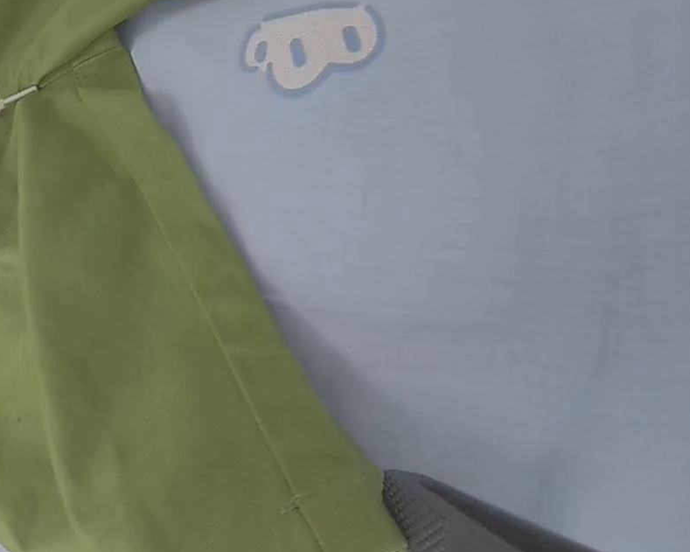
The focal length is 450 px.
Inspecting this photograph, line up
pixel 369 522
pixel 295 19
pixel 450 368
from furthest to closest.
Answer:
1. pixel 295 19
2. pixel 450 368
3. pixel 369 522

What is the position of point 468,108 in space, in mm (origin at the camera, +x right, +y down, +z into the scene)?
(37, -46, 130)

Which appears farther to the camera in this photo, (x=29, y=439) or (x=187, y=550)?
(x=29, y=439)

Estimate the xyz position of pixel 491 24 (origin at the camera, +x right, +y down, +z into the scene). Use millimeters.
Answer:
(48, -72, 129)

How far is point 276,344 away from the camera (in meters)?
0.13

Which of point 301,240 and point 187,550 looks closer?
point 187,550

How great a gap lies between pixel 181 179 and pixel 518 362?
0.12m

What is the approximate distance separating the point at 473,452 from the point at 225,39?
163 millimetres

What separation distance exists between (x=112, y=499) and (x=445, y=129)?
0.475 feet

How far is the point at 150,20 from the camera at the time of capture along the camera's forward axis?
0.569 feet

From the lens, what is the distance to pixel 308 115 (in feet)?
0.48

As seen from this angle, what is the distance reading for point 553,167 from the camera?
12.1 centimetres

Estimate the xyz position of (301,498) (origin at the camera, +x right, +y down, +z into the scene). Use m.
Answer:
(-0.008, 0.056, 0.110)

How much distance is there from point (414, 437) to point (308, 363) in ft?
0.12

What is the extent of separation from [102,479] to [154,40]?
0.18m

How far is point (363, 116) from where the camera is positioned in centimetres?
14.1

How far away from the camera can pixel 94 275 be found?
0.15m

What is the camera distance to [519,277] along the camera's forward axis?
0.12m

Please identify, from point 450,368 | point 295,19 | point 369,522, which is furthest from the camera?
point 295,19

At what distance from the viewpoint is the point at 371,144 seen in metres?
0.14

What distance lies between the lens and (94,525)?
110 mm

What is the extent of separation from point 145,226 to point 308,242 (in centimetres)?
6.1
